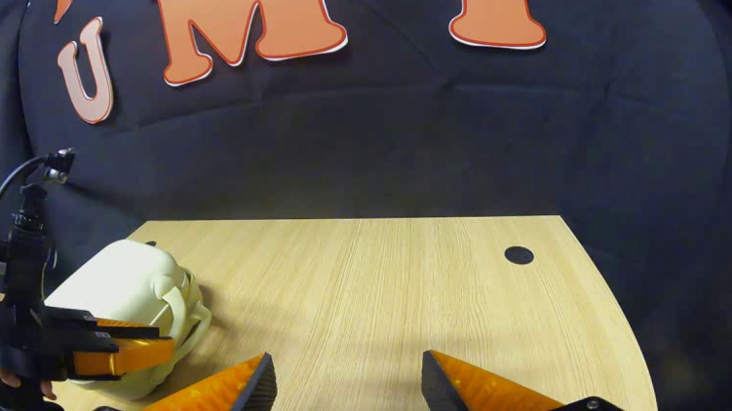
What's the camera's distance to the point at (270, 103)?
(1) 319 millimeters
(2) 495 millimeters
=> 2
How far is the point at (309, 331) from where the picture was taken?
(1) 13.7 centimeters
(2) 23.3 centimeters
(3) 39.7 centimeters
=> 3
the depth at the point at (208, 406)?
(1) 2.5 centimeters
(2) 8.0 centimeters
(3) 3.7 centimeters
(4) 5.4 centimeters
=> 2
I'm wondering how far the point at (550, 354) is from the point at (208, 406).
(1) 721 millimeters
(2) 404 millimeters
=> 2
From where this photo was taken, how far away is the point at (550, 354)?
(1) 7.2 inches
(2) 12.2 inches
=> 2
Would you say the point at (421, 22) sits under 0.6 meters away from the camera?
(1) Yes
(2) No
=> 1
